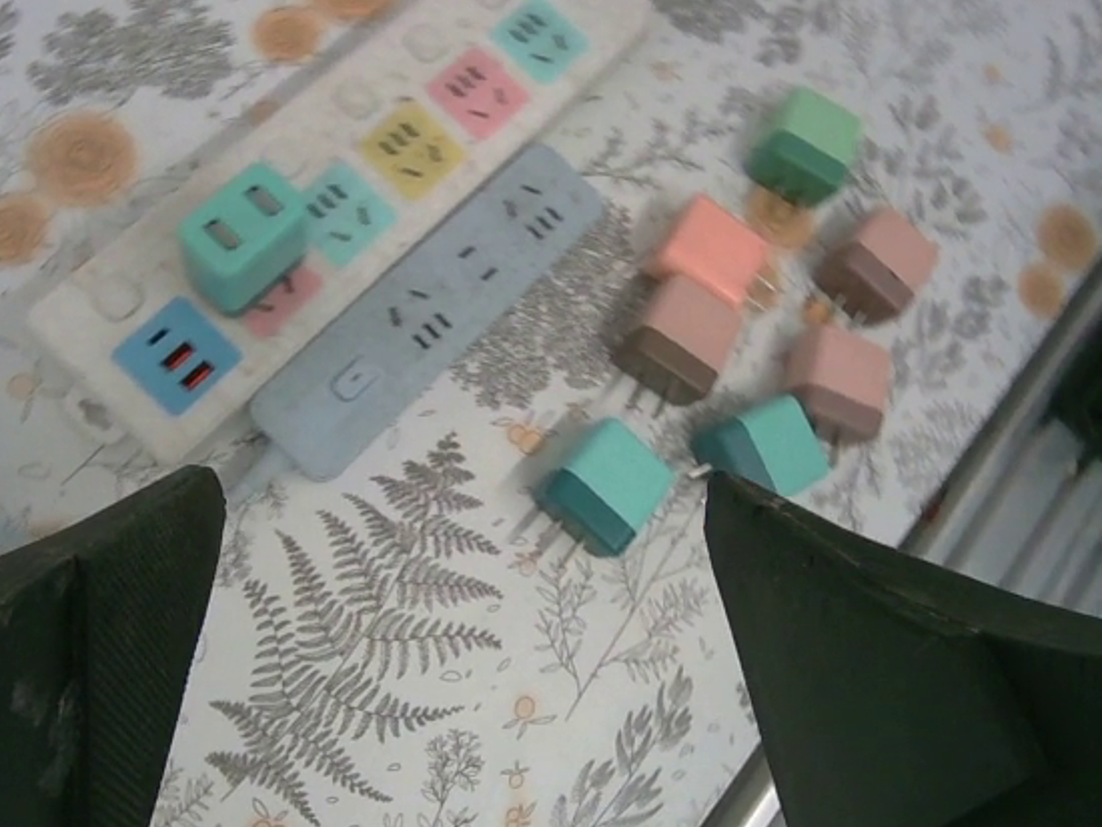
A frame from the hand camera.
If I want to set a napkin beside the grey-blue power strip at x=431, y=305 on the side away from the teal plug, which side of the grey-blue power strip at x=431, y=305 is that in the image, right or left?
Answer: Right
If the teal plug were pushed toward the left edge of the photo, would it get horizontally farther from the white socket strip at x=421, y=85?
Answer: Yes
